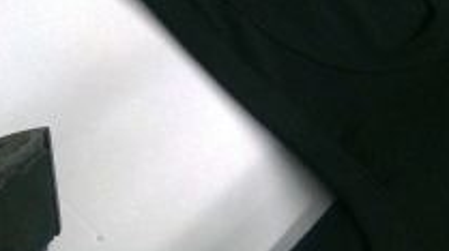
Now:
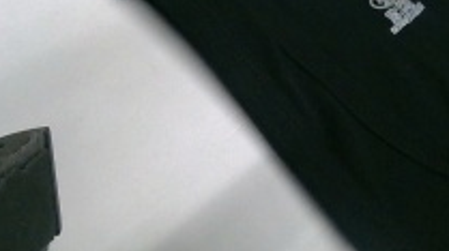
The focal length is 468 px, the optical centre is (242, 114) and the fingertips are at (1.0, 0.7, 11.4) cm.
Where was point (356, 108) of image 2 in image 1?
[261, 23]
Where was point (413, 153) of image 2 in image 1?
[309, 52]
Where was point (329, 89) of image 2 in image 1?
[239, 9]
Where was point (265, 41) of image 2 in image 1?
out of view
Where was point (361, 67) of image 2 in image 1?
out of view
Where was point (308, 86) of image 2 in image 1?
[220, 8]
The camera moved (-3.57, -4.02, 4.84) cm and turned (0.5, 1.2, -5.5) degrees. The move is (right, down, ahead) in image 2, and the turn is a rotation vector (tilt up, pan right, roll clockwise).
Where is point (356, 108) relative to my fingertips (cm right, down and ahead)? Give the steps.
Same point in image 1: (261, 23)
Lens distortion: small
Corrected for the turn = (261, 23) rotated by (-0.5, -1.2, 5.5) degrees = (260, 29)
Disparity in x = 260 - 356 = -96 px
Pixels from centre = 260 - 242 = 18 px
Depth = (focal length * move right - pixels from centre * move ahead) / disparity = (468 * (-3.57) - 18 * 4.84) / (-96) = (-1670.76 - 87.12) / (-96) = -1757.88 / (-96) = 18.3 cm
Right of the camera = (x - centre x) * depth / focal length = (356 - 242) * 18.3 / 468 = 4.5 cm
Down from the camera = (y - centre y) * depth / focal length = (108 - 114) * 18.3 / 468 = -0.2 cm
From the fingertips = (right, down, depth) - fingertips = (4.5, -0.2, 18.3) - (1.0, 0.7, 11.4) = (3.5, -0.9, 6.9) cm
Between the fingers? no
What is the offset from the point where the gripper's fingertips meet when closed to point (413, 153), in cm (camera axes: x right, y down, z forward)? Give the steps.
Same point in image 1: (309, 52)
Lens distortion: small
Corrected for the turn = (309, 52) rotated by (-0.5, -1.2, 5.5) degrees = (304, 63)
Disparity in x = 304 - 413 = -109 px
Pixels from centre = 304 - 242 = 62 px
Depth = (focal length * move right - pixels from centre * move ahead) / disparity = (468 * (-3.57) - 62 * 4.84) / (-109) = (-1670.76 - 300.08) / (-109) = -1970.84 / (-109) = 18.1 cm
Right of the camera = (x - centre x) * depth / focal length = (413 - 242) * 18.1 / 468 = 6.6 cm
Down from the camera = (y - centre y) * depth / focal length = (153 - 114) * 18.1 / 468 = 1.5 cm
From the fingertips = (right, down, depth) - fingertips = (6.6, 1.5, 18.1) - (1.0, 0.7, 11.4) = (5.6, 0.8, 6.7) cm
Between the fingers? no
